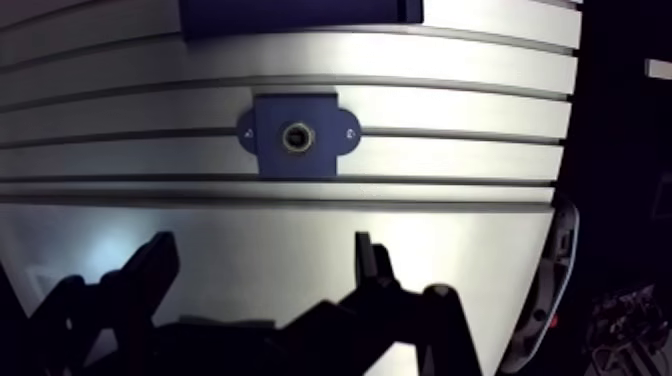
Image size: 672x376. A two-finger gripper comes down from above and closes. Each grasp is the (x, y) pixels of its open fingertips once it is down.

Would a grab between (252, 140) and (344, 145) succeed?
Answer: Yes

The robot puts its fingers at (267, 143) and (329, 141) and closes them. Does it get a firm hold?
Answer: No

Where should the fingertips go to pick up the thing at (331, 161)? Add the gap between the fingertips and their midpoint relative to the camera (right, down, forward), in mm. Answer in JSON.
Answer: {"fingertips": [[251, 131], [345, 132]], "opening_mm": 90, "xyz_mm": [-32, -63, 360]}

